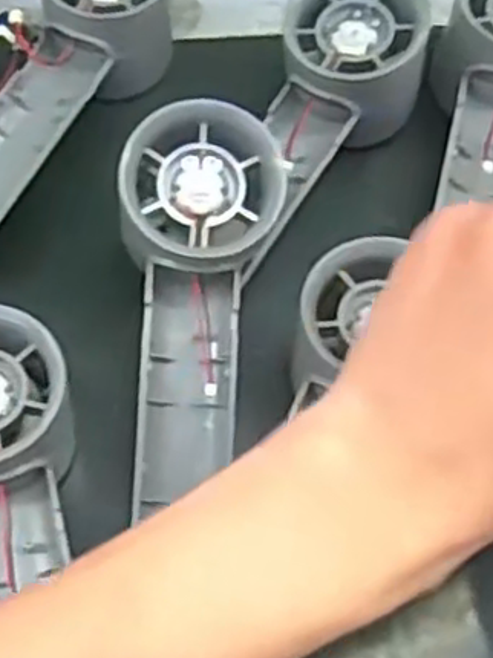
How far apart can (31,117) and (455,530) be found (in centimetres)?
25.1

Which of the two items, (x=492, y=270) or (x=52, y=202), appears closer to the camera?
(x=492, y=270)

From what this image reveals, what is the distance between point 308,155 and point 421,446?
186 mm

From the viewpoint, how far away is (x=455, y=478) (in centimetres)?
23.6

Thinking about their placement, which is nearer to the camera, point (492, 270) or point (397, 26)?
point (492, 270)

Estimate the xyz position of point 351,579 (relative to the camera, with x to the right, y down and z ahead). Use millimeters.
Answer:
(25, 60, 233)

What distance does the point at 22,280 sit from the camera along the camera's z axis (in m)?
0.401

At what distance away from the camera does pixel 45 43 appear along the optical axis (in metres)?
0.401

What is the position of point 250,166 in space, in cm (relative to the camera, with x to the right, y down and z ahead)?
(0.1, -5.8, 34.2)

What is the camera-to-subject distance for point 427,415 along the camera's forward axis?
23.8 centimetres

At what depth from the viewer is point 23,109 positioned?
394mm

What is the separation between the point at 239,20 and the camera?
1.470 ft

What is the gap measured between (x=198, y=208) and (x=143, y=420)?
7.8 centimetres

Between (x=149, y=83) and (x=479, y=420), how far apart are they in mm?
252

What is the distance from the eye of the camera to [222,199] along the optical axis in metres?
0.343

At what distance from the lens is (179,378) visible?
34.8 centimetres

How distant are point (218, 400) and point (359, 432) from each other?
10.7cm

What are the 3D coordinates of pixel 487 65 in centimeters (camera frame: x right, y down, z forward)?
(9.8, -10.8, 40.0)

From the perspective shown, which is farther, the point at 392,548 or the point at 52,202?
the point at 52,202

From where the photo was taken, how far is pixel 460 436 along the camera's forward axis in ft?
0.773

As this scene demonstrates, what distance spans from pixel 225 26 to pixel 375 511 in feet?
0.926
